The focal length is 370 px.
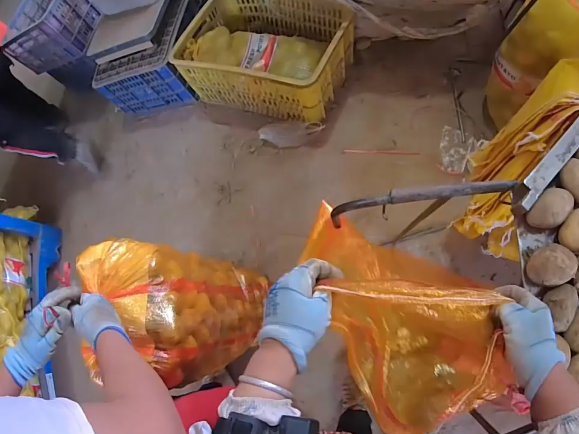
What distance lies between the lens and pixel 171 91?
126.3 centimetres

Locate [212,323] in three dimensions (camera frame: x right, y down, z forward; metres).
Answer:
(-0.161, 0.208, 0.722)

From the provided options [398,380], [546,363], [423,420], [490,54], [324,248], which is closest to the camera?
[546,363]

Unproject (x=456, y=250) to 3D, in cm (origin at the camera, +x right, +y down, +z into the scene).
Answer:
(52.6, 9.8, 108.6)

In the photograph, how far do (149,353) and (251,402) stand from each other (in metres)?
0.324

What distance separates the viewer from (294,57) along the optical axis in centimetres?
115.8

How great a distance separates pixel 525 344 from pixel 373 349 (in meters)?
0.183

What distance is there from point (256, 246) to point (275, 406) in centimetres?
86.8

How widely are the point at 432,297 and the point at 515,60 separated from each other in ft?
2.601

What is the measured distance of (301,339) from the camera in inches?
14.00

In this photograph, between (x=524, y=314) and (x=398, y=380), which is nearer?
(x=524, y=314)

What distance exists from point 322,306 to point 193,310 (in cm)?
36.0

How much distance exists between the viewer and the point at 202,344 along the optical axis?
2.219 ft

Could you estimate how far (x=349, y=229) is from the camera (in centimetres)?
51.2

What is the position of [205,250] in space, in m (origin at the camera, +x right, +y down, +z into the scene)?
(-0.282, 0.103, 1.210)

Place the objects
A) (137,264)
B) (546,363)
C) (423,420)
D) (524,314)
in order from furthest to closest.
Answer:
(137,264)
(423,420)
(524,314)
(546,363)

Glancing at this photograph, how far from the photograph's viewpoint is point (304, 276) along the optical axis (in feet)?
1.276

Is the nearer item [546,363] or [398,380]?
[546,363]

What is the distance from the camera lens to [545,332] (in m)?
0.282

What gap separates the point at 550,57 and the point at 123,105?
1.445m

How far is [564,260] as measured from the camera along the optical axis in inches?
12.86

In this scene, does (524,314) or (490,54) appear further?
(490,54)

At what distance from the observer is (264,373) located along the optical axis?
0.352 meters
